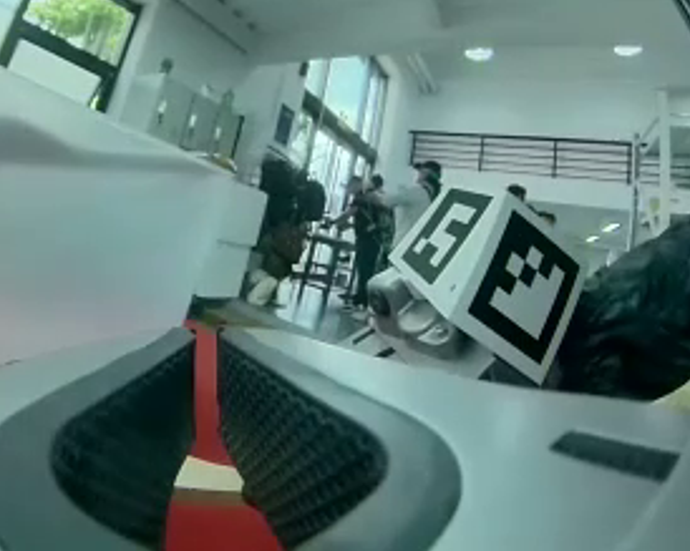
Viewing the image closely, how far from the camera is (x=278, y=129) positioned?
12.919 feet

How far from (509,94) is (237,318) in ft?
13.484

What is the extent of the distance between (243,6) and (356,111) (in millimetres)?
1989

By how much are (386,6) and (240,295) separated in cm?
301.7

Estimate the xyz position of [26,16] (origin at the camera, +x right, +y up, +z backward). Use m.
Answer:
(-2.256, 1.760, -1.634)

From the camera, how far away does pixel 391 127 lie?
4.525 m

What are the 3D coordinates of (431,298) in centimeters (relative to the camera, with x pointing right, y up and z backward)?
(4.1, -1.1, -19.5)

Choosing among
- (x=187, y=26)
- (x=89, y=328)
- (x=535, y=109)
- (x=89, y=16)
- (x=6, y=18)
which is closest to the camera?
(x=89, y=328)

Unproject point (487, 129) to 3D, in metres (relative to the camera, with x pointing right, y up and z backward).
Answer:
(1.852, 1.693, -4.634)

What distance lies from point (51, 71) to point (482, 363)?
10.709 ft

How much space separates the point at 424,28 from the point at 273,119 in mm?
1941

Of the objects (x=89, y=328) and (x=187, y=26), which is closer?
(x=89, y=328)

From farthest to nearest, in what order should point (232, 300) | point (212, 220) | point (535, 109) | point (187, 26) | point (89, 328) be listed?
point (535, 109)
point (232, 300)
point (187, 26)
point (212, 220)
point (89, 328)

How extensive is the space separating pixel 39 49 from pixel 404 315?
10.516 feet

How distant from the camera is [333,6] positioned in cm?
279.4

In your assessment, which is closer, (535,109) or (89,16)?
(89,16)

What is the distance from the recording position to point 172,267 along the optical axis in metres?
0.380

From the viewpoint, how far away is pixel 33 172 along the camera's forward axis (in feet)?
0.680

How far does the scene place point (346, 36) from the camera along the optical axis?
291.1cm

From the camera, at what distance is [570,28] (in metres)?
2.328

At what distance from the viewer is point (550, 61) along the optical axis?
421.4 centimetres

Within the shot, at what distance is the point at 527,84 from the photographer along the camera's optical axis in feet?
14.329

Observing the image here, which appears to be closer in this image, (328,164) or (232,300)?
(232,300)
